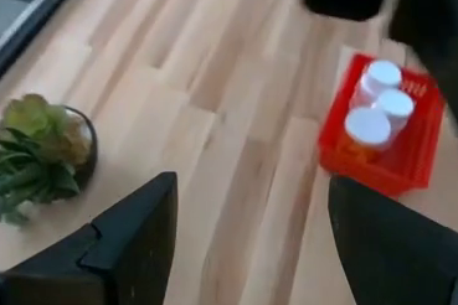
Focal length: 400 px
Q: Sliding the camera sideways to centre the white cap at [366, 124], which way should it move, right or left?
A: right
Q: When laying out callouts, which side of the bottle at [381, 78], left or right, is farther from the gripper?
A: right
